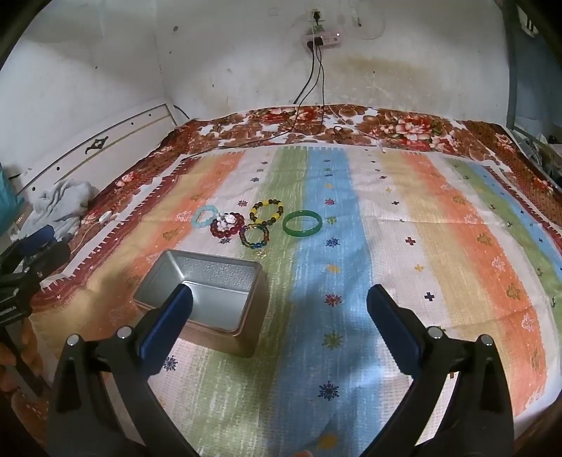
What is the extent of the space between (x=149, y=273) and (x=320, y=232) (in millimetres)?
278

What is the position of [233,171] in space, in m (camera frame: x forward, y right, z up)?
(0.617, -0.142, 0.167)

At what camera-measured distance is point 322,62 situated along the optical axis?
0.824 metres

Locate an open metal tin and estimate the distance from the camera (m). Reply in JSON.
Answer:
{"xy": [207, 291], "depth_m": 0.281}

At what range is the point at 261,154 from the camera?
696 millimetres

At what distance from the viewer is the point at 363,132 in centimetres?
80.7

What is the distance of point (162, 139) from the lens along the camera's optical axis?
1.006 metres

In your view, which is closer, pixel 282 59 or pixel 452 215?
pixel 452 215

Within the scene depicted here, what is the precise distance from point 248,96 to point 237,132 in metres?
0.318

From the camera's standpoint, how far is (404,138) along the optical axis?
0.745 meters

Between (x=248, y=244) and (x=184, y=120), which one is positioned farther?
(x=184, y=120)

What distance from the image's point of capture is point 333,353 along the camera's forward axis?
0.200 m

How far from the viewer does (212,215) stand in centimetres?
44.8

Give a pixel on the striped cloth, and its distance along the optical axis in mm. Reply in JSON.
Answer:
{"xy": [386, 246], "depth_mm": 323}

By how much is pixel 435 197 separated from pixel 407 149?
0.341 meters

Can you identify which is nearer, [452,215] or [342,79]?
[452,215]

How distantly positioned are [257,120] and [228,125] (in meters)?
0.149

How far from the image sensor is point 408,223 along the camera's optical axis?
0.358 metres

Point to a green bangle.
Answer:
(302, 223)

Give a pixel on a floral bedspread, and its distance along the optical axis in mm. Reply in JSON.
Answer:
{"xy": [404, 130], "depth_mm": 757}

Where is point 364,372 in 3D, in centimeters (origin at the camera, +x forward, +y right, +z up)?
(17.8, 8.8, -15.3)
